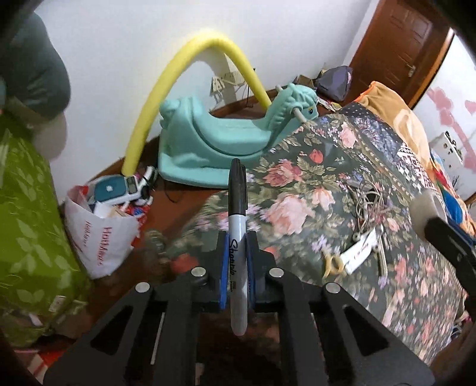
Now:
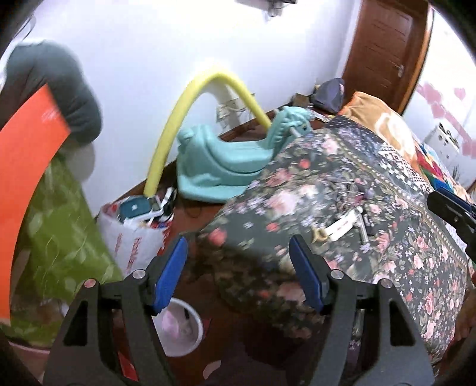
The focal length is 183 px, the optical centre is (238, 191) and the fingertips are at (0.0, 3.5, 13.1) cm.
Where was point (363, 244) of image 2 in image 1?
[381, 276]
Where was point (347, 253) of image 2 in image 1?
[363, 290]
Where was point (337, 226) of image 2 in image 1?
[355, 252]
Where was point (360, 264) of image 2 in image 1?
[375, 304]
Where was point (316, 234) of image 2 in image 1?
[330, 264]
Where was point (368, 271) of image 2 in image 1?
[382, 312]
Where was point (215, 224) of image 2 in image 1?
[185, 245]
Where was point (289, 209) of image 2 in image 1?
[295, 225]
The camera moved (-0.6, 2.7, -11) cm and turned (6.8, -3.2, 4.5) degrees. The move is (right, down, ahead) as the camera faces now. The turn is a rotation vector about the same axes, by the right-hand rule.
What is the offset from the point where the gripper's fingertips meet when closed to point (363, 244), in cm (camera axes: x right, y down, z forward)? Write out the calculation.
Match in image 1: (381, 276)
Lens distortion: too large to triangulate
Depth ≈ 25.7 cm
Right of the camera ≈ 22.0 cm
Down from the camera ≈ 9.4 cm
From the fingertips = (right, down, depth) - fingertips = (22.0, 9.4, 25.7) - (0.0, 3.5, 13.1) = (22.0, 5.9, 12.6) cm
Between the fingers? no
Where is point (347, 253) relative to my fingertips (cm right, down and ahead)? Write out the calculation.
Match in image 1: (363, 290)
Lens distortion: too large to triangulate
Depth ≈ 24.6 cm
Right of the camera ≈ 17.7 cm
Down from the camera ≈ 10.0 cm
From the fingertips = (right, down, depth) - fingertips = (17.7, 10.0, 24.6) - (0.0, 3.5, 13.1) = (17.7, 6.5, 11.5) cm
Between the fingers? no
